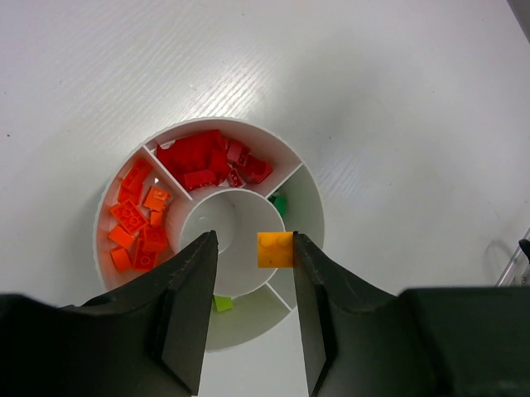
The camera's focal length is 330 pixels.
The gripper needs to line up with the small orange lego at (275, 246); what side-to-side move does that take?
Approximately 10 mm to the right.
